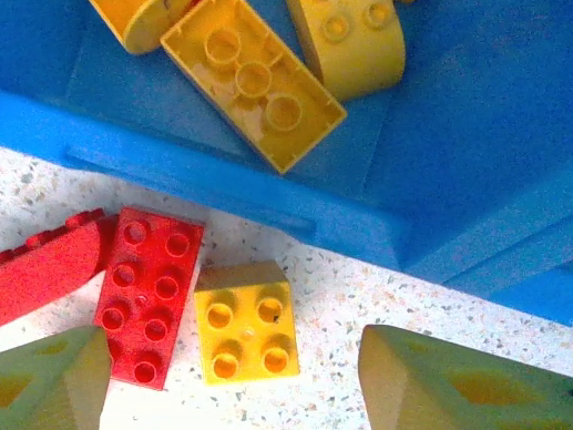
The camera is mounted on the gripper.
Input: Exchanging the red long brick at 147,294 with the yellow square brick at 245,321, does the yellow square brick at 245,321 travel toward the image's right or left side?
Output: Left.
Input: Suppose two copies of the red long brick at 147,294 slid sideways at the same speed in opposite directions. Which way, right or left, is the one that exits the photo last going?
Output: Right.
